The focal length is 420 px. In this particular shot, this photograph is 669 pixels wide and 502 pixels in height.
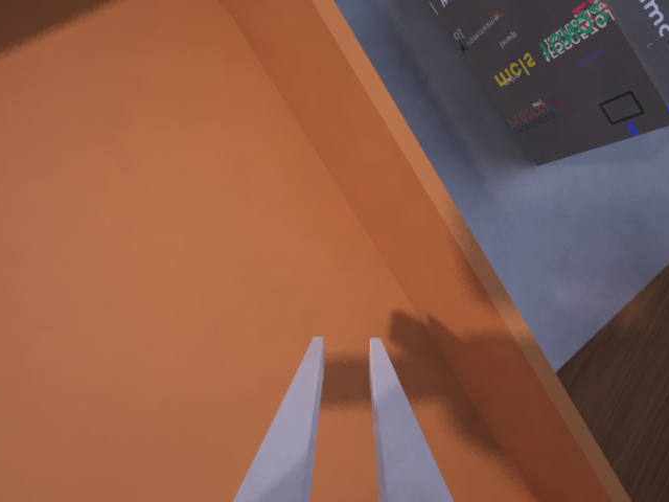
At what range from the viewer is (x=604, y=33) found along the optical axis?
133 millimetres

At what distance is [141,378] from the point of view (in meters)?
0.153

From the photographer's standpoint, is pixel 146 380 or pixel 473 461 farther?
pixel 473 461

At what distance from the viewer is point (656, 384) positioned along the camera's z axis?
208mm

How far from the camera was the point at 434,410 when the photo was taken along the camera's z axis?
17.8cm

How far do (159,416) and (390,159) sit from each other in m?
0.122

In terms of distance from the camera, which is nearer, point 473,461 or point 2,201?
point 2,201

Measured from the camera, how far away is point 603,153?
20.3 centimetres

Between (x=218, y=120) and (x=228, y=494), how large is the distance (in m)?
0.141

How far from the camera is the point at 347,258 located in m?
0.171

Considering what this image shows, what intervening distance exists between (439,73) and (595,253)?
0.364ft

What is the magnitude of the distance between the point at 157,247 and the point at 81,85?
0.063m

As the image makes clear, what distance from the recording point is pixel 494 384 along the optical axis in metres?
0.146

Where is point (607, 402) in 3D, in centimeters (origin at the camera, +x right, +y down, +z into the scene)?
(12.9, 7.1, 20.2)

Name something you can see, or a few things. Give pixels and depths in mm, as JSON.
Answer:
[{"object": "bin", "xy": [182, 263], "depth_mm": 156}]

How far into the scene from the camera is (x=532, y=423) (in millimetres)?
137

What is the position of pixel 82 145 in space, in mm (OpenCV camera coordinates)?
(-90, -37, 150)
